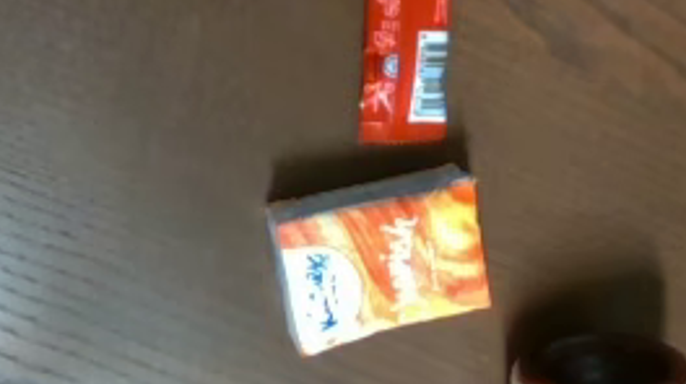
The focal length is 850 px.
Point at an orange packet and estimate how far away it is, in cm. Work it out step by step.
Location: (378, 245)
Edge pixels: (282, 281), (480, 238)
Span in the image = √((480 - 282)² + (281 - 238)²) = 203 px
Physical span ≈ 7.2 cm
Distance = focal length × physical span / span in the image = 850 × 7.2 / 203 = 30.1 cm
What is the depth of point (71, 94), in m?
0.293
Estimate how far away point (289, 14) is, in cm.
29.8
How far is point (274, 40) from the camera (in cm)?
29.9
